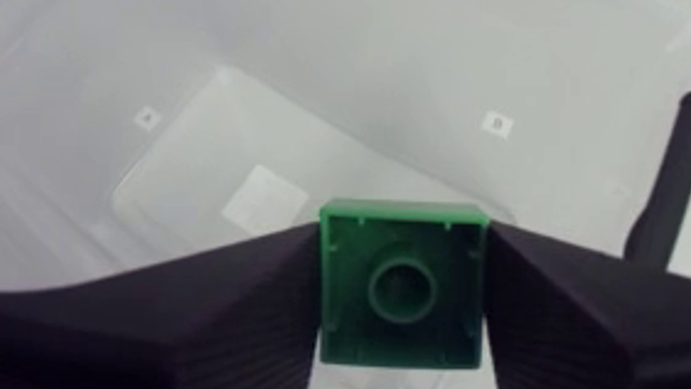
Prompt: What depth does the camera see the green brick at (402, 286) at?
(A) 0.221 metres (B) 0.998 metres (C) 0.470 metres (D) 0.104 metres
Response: (D)

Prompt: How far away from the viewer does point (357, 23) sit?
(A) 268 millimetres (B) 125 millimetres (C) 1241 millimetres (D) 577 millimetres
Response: (A)

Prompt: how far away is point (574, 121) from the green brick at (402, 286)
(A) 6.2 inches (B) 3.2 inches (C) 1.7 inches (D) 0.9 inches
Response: (A)

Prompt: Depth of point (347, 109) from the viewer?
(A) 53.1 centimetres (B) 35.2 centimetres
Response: (B)

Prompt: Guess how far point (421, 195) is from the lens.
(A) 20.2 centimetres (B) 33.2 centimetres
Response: (B)

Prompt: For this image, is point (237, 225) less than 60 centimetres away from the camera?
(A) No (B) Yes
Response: (B)

